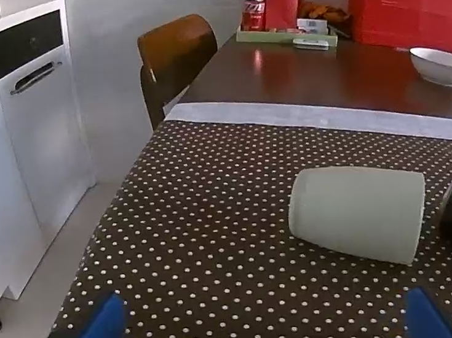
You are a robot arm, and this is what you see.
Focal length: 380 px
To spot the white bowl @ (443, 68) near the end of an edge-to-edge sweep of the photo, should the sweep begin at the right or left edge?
Left

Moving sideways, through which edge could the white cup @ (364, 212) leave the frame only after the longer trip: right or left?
Left

